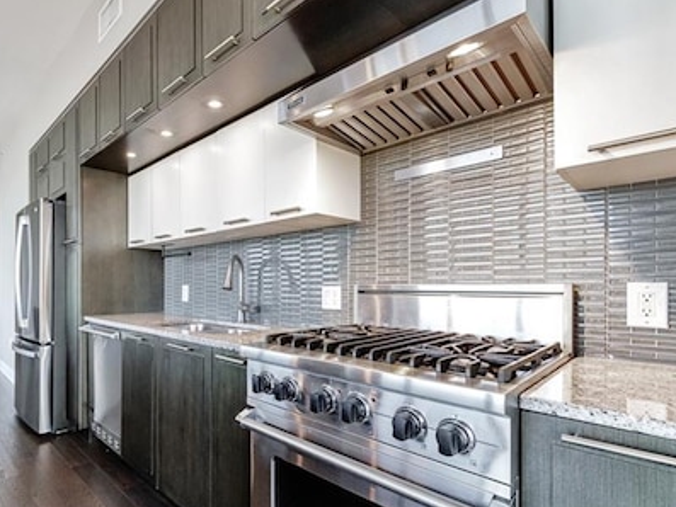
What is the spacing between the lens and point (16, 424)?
9.57 ft

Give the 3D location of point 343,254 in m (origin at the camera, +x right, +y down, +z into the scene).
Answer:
(0.00, 0.01, 2.06)

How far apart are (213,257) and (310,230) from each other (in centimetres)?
85

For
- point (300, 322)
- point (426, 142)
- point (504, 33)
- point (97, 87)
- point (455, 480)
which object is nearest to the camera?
point (455, 480)

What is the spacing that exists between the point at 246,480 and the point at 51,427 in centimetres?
220

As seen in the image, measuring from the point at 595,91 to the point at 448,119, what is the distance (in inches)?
22.2

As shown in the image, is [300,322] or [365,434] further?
[300,322]

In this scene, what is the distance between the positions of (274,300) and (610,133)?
1575 millimetres

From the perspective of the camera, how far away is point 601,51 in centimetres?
123

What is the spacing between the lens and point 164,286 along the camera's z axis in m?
3.13

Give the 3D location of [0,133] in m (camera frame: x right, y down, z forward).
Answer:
(-4.29, -1.54, 4.92)

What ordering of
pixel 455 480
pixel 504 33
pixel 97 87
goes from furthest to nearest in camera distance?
pixel 97 87 → pixel 504 33 → pixel 455 480

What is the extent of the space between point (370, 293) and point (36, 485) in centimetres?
206

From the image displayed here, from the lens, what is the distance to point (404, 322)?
1810 mm

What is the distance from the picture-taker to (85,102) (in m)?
2.81

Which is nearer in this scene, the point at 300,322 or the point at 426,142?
the point at 426,142

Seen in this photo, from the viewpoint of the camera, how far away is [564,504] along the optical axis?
0.91 metres

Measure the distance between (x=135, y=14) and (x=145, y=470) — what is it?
2534 millimetres

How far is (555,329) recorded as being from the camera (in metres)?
1.51

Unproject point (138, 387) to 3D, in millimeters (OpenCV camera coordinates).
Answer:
(-1058, 707, 2082)

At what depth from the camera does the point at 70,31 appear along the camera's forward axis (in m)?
3.31

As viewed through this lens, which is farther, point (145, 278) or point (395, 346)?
point (145, 278)

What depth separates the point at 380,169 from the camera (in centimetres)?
200
